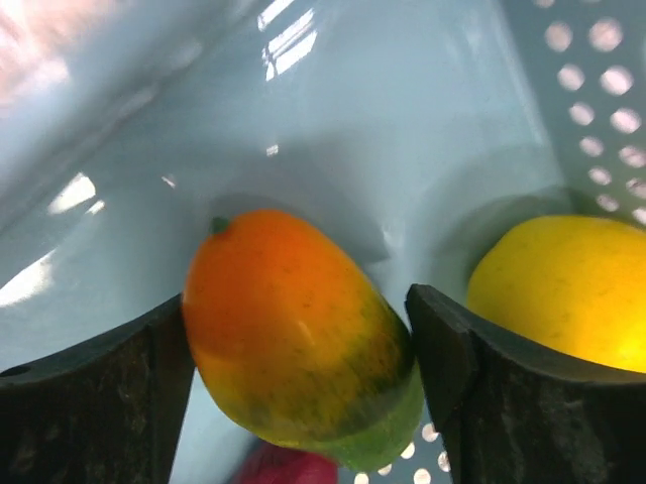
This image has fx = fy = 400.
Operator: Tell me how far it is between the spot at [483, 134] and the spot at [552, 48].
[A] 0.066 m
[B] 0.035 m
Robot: [B]
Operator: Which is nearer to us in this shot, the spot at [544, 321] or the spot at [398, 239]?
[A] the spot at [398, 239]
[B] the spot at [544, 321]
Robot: [B]
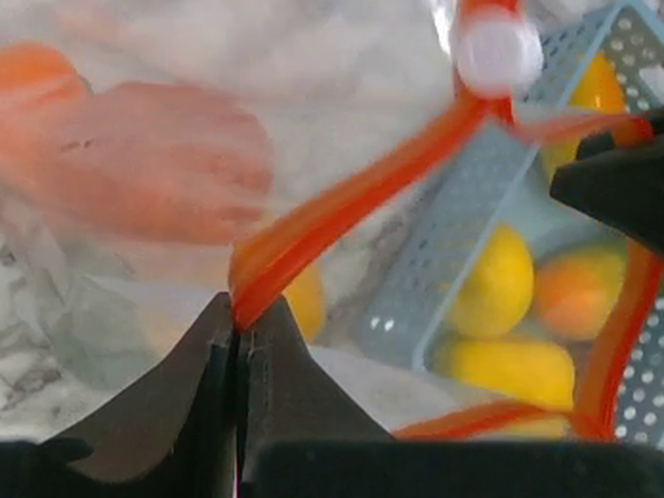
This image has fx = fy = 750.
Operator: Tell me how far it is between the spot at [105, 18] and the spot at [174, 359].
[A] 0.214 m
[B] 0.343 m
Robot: [B]
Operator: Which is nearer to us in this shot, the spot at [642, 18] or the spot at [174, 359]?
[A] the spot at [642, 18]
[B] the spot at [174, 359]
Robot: [B]
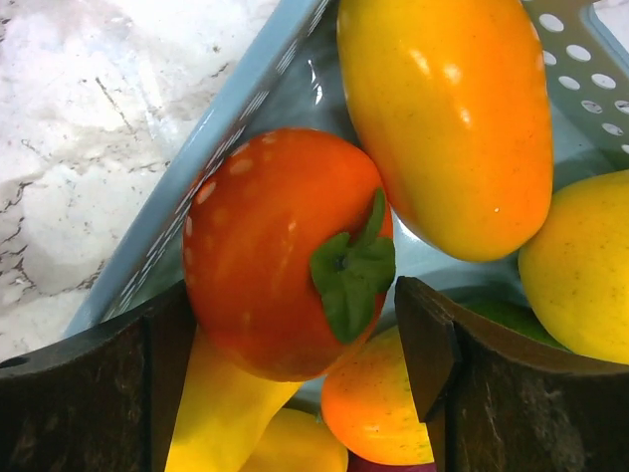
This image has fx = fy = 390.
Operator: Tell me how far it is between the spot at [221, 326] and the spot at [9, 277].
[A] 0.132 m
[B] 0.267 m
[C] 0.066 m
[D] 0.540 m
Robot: [A]
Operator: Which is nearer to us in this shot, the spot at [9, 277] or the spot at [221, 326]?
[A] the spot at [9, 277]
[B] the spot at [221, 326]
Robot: [B]
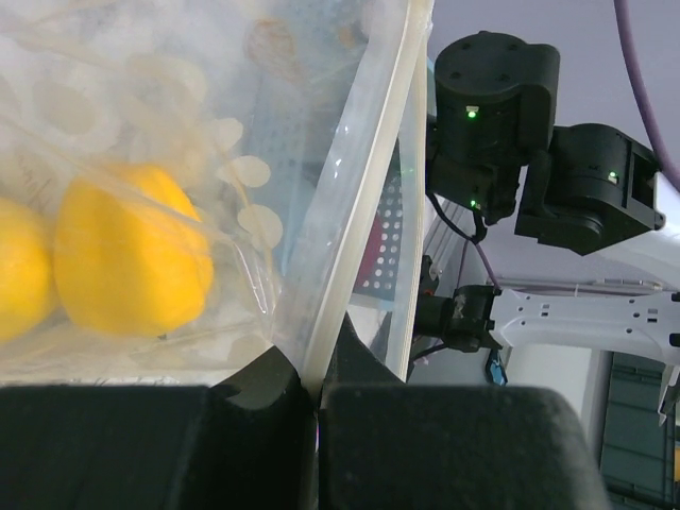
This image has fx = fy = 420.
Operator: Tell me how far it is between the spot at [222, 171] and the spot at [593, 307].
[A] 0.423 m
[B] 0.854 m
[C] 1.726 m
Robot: [A]
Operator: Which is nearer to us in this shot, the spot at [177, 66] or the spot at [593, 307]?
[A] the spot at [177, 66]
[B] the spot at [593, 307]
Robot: [A]
